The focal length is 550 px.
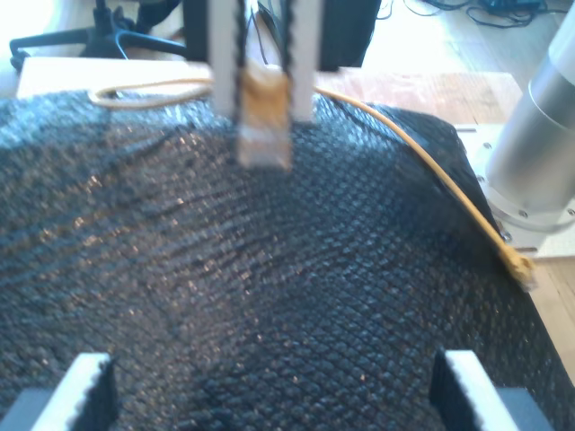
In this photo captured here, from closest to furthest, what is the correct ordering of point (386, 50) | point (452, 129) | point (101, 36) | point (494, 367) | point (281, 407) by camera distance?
point (281, 407) < point (494, 367) < point (452, 129) < point (101, 36) < point (386, 50)

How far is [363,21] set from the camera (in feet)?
5.126

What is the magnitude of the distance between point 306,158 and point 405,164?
3.45 inches

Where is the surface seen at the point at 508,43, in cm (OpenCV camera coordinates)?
(86.6, -69.2, 217.3)

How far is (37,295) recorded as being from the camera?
365 mm

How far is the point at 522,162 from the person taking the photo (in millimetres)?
530

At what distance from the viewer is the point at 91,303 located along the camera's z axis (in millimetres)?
367

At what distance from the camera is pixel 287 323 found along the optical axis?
376mm

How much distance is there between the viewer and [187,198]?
1.398 ft

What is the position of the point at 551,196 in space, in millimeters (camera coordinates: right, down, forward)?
(257, -23, 541)

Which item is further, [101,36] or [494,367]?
[101,36]

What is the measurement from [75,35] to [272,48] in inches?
26.28

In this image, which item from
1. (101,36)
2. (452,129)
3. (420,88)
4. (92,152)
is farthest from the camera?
(101,36)

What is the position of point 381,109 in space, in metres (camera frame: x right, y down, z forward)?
(0.090, -0.106, 0.533)

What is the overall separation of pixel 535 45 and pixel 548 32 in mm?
135

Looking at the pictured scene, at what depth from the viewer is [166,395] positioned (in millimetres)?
340

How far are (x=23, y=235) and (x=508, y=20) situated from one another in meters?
2.335

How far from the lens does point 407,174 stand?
0.473 metres

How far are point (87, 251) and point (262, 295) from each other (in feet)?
0.419

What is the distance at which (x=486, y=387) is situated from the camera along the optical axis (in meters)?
0.108

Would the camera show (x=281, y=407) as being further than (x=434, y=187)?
No

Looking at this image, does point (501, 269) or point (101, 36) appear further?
point (101, 36)

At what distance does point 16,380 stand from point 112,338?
0.192 feet
